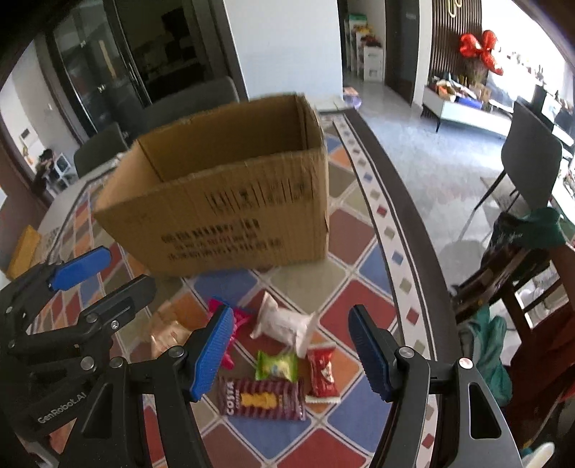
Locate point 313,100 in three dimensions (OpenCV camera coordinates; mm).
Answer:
(66, -429, 539)

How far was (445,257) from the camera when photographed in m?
1.018

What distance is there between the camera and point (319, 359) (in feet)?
0.626

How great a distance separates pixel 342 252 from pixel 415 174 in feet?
4.843

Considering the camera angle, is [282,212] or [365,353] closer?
[365,353]

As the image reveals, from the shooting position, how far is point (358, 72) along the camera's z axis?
8.523 ft

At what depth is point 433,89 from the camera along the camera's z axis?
1371mm

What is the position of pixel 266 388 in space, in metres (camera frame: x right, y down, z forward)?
(-0.024, 0.139, 0.189)

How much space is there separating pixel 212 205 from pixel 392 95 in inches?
123.75

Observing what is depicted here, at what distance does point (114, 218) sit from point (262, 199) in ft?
0.478

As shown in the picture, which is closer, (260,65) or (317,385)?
(317,385)

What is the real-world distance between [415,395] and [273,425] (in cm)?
19.2

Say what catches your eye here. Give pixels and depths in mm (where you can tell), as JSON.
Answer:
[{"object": "white packet", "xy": [283, 322], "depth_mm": 206}, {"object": "wooden chair", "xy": [503, 273]}, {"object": "tablecloth", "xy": [345, 302], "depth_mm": 235}, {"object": "striped Costa packet", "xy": [262, 395], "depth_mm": 185}, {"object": "open cardboard box", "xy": [230, 194], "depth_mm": 159}, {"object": "pink packet", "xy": [239, 322]}]

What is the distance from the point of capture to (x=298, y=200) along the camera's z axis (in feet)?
0.561

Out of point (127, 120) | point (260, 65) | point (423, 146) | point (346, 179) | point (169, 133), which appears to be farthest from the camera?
point (423, 146)

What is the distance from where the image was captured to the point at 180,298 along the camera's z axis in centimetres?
26.3

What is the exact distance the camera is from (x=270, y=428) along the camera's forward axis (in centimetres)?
17.0

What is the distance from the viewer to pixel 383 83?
8.132 ft
